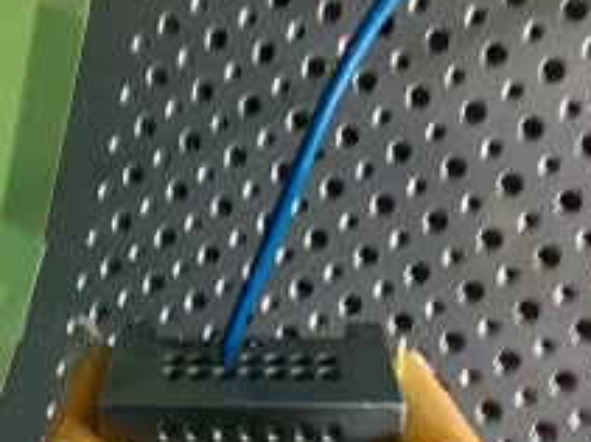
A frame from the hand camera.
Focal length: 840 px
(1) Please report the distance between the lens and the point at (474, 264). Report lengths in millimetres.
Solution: 311 millimetres
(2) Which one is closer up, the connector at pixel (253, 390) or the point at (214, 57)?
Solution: the connector at pixel (253, 390)
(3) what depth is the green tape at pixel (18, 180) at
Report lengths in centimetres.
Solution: 35.3 centimetres
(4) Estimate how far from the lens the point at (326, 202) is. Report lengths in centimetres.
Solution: 32.2 centimetres
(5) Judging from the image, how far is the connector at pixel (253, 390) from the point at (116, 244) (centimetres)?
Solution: 24.2 centimetres
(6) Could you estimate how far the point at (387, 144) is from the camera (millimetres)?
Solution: 313 millimetres
